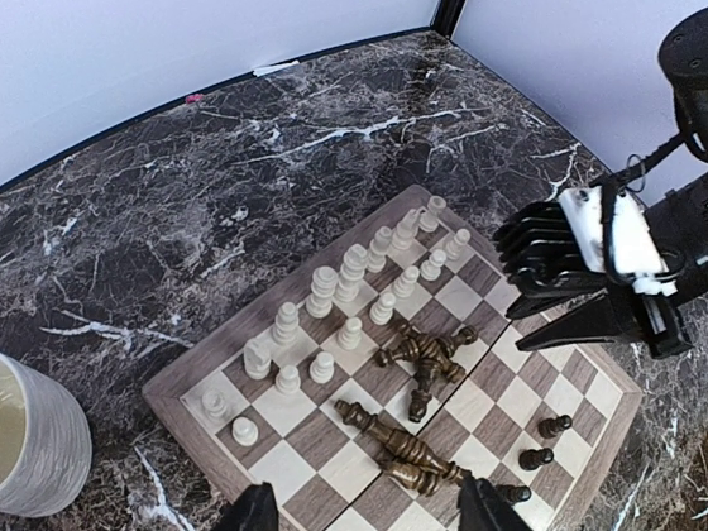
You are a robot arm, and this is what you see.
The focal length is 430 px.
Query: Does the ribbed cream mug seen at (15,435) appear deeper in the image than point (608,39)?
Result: no
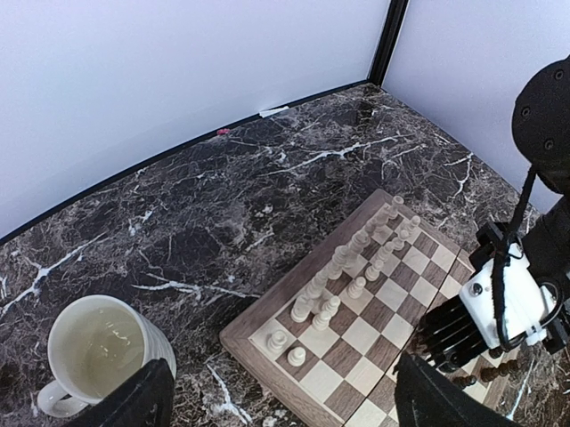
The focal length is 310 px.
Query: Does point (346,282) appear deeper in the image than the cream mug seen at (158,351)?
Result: yes
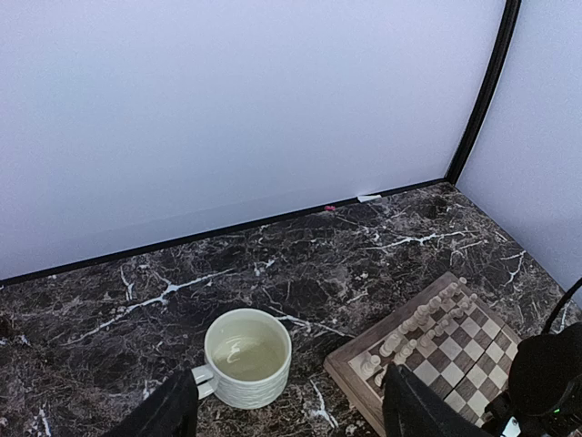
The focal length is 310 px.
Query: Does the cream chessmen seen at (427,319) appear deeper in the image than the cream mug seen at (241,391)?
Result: yes
